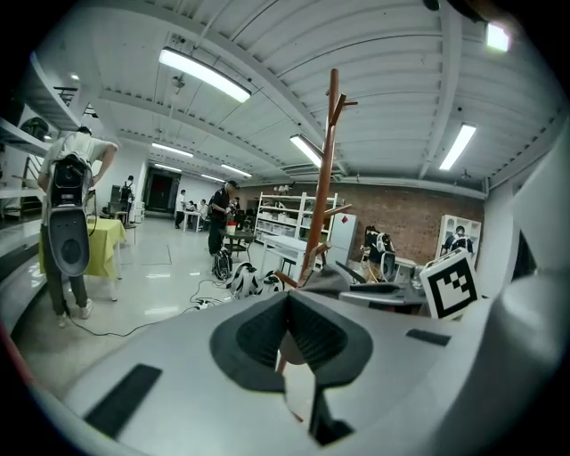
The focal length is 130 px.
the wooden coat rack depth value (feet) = 1
